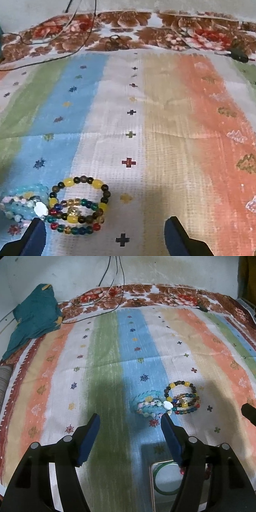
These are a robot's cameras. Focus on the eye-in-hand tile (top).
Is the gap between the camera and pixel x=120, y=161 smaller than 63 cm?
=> yes
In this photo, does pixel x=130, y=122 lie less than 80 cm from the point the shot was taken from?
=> yes
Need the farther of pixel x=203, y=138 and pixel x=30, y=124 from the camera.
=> pixel x=30, y=124
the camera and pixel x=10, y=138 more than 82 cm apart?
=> no
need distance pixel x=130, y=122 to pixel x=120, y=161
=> 9.4 cm
